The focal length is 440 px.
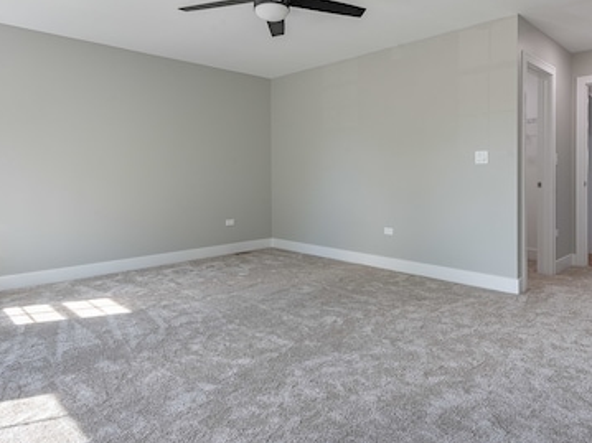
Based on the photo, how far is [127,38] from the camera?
463 cm

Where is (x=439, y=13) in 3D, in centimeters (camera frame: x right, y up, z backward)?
(130, 188, -373)

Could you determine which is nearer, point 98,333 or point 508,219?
point 98,333

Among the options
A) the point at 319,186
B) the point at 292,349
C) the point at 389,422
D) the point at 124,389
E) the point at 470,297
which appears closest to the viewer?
the point at 389,422

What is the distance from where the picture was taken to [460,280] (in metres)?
4.31

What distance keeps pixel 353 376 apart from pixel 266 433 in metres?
0.66

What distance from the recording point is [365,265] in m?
5.21

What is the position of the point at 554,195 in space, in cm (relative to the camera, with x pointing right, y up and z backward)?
(285, 29, -460)

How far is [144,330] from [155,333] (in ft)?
0.41

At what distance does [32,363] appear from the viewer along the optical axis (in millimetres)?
2763

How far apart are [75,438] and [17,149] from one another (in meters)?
3.44

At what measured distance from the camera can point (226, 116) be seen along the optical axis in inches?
233

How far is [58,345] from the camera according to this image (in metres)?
3.02

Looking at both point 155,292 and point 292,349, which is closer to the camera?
point 292,349

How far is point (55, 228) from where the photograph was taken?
472 cm

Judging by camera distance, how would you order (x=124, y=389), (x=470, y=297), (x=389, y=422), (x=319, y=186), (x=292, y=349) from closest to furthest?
1. (x=389, y=422)
2. (x=124, y=389)
3. (x=292, y=349)
4. (x=470, y=297)
5. (x=319, y=186)

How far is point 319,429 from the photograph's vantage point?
1.95 m

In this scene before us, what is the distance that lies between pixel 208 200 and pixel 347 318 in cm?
310

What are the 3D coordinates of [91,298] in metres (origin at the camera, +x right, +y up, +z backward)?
(-1.77, -0.66, -4.09)

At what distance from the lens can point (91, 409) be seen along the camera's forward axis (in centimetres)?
220

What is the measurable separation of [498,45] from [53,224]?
15.5 ft

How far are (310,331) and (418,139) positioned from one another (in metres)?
2.55

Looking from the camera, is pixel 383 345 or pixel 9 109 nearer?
pixel 383 345
